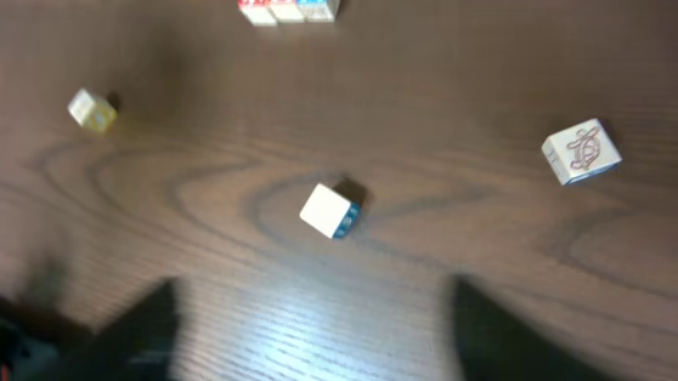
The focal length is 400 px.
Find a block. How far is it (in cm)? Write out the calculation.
Position in the image: (577, 149)
Endpoints: (568, 128), (592, 175)
Apparent size = sqrt((592 - 568)^2 + (175 - 128)^2) = 53 px
Real size: about 3.2 cm
Distance = focal length * real size / apparent size = 400 * 3.2 / 53 = 24.2 cm
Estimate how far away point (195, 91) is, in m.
0.41
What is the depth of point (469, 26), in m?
0.32
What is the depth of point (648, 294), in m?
0.24
